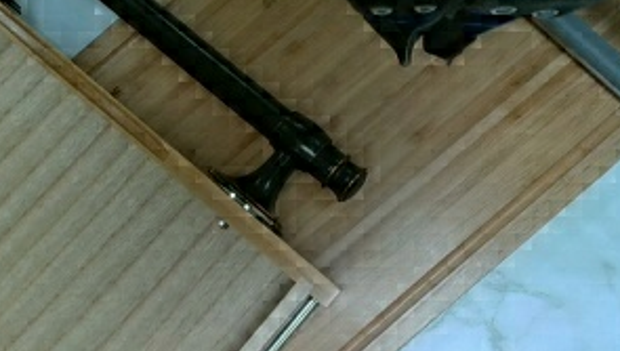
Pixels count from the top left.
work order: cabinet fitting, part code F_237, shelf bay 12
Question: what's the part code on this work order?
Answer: the part code is F_237.

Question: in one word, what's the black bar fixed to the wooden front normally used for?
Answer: pulling

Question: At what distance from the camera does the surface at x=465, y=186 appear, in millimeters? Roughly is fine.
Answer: Looks like 426 millimeters.

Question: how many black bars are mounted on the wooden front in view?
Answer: just one

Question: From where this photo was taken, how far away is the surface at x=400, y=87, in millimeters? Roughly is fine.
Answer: Depth: 436 millimeters.

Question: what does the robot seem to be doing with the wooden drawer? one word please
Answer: opening

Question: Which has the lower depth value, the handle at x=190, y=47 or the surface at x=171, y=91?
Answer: The handle at x=190, y=47 is closest.

